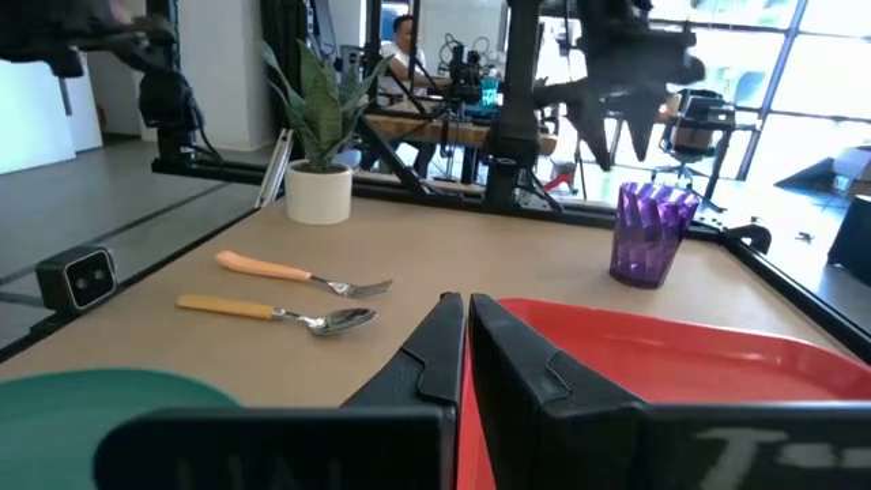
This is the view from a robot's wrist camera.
> If the camera pans left, does the handle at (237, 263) leave the frame later or earlier than whatever is at the centre right now?
Options: earlier | later
later
> For the handle to come early in a sideways sweep across the picture, which side should the sweep start on, right or left?
Options: left | right
left
